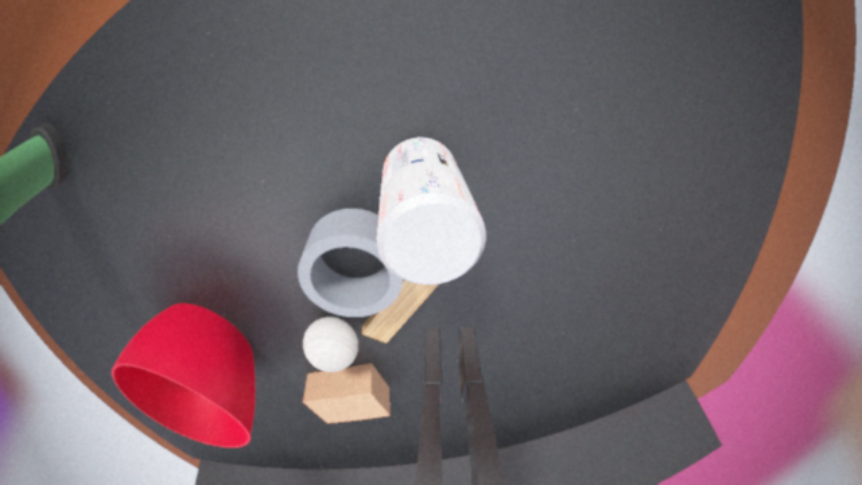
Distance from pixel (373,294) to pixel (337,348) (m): 0.08
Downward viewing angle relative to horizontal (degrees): 56
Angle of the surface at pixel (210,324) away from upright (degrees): 19
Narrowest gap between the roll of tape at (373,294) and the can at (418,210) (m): 0.03
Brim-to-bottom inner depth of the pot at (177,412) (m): 0.12
